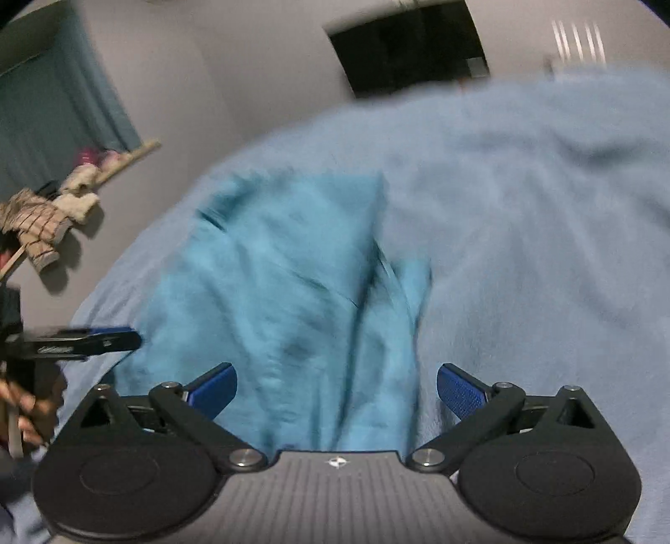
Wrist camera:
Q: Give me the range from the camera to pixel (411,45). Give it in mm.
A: 1220 mm
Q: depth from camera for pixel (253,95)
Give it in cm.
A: 203.5 cm
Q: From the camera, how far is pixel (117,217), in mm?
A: 1554 mm
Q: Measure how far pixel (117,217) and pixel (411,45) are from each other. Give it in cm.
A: 195.6 cm
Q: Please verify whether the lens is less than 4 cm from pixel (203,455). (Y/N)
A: N
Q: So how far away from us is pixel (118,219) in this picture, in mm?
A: 1562 mm
